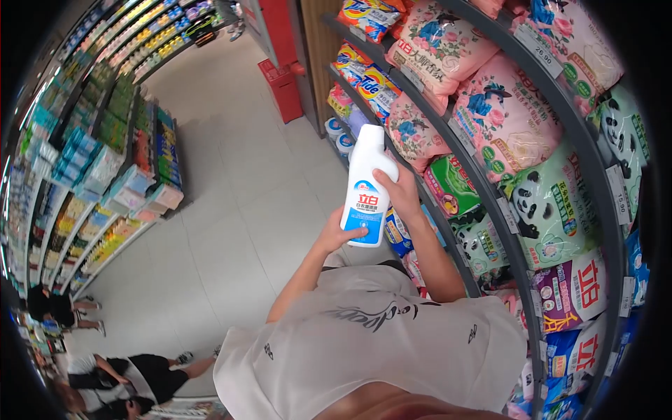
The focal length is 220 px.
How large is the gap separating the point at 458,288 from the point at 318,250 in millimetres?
324

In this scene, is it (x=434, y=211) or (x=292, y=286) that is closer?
(x=292, y=286)

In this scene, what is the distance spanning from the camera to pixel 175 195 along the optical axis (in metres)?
1.452

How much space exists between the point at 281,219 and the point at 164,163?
1.126 meters

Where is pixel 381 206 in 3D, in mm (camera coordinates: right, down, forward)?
(104, -17, 402)

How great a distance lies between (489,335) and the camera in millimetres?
176

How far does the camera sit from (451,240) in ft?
2.391

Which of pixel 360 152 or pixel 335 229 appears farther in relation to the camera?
pixel 335 229

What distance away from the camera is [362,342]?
0.226 m

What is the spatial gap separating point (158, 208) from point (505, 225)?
2107 millimetres

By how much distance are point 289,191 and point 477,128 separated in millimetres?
1551

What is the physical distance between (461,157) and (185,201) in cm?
213.8

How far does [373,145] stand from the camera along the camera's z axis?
354mm

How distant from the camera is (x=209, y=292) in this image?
5.159ft

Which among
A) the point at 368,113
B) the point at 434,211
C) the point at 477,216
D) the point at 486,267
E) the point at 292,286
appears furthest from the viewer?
the point at 368,113

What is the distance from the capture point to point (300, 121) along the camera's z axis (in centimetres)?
184.0

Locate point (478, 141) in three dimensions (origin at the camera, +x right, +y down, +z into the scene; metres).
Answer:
(0.357, -0.174, 0.394)

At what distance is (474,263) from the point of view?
2.066 feet

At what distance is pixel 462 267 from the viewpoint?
2.365ft

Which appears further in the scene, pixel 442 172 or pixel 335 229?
pixel 442 172

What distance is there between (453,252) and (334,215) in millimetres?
585

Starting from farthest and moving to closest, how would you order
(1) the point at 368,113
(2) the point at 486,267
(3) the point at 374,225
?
(1) the point at 368,113 → (2) the point at 486,267 → (3) the point at 374,225

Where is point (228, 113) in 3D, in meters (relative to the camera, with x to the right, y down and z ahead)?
(-1.101, -1.134, 2.007)
